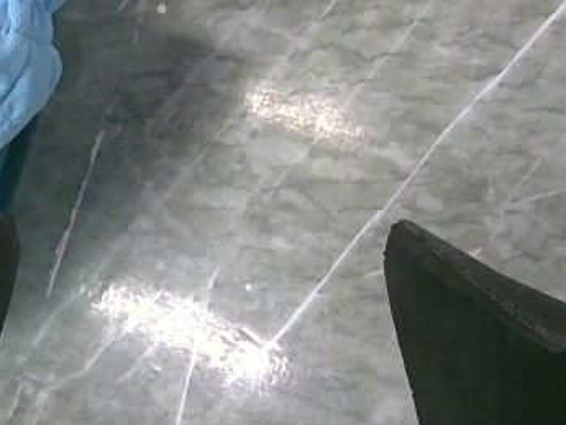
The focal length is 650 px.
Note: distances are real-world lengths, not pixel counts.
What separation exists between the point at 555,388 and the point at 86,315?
0.26 metres

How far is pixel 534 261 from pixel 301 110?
0.11 m

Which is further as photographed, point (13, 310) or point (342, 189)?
point (13, 310)

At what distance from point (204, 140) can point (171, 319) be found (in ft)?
0.27

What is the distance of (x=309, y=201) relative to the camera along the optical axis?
27.9cm

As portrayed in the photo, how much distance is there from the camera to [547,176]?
0.26 meters

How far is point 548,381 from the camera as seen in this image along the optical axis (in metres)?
0.08

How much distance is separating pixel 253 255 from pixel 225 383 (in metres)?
0.06

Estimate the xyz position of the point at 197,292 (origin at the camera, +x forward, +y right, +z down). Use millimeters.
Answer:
(289, -38, 35)

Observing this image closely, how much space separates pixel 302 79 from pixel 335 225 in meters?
0.07

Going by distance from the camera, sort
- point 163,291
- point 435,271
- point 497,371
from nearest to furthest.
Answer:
point 497,371 → point 435,271 → point 163,291

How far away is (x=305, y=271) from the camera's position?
279 millimetres

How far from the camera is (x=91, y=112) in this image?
0.30 m

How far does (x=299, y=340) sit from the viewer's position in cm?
27.8

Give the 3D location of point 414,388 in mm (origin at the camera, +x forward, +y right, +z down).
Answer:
(134, 26, 35)

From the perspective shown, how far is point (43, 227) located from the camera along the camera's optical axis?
1.012 feet

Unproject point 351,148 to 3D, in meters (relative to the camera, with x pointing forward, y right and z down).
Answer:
(0.277, 0.029, -0.027)

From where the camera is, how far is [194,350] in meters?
0.29

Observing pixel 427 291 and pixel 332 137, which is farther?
pixel 332 137

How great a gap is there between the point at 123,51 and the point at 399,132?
0.14 meters

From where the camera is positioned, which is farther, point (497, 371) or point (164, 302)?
point (164, 302)

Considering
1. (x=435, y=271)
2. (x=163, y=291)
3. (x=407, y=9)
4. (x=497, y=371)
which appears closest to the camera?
(x=497, y=371)

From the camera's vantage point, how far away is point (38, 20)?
7.83 inches
